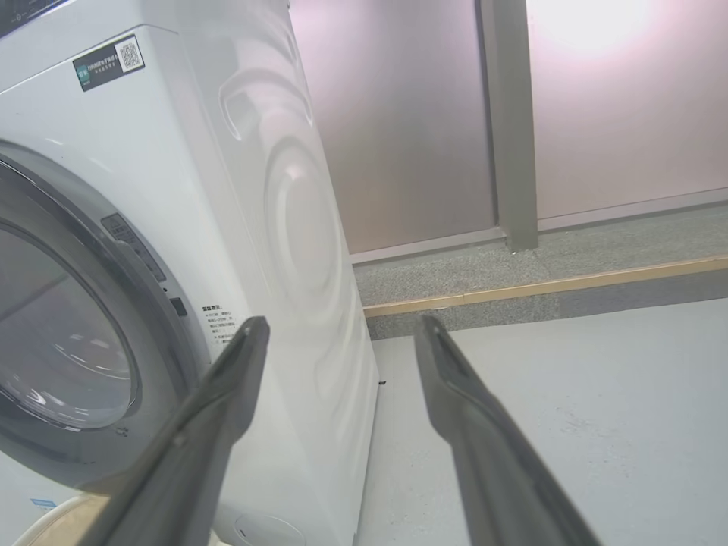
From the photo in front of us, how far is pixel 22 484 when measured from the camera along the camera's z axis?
58.0 cm

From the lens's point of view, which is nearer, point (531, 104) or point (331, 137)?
point (531, 104)

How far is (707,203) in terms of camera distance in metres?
1.16

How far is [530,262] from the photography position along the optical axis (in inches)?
43.33

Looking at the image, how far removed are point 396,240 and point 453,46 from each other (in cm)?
60.5

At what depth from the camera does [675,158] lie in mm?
1129

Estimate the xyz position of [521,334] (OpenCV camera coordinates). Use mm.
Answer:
(410, 162, 1001)

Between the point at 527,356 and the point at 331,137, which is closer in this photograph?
the point at 527,356

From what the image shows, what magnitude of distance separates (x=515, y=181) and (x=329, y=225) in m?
0.71

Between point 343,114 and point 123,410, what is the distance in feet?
3.29

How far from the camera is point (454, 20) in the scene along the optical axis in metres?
1.05

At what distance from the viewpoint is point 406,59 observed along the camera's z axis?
43.18 inches

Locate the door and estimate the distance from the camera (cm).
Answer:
(34, 327), 47.4 cm

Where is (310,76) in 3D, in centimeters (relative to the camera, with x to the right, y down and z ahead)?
(-16.5, -59.9, 112.2)

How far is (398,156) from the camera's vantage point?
1.21 meters

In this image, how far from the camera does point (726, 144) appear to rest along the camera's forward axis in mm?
1097

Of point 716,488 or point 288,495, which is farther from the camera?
point 716,488

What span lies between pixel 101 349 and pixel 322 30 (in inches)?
40.95
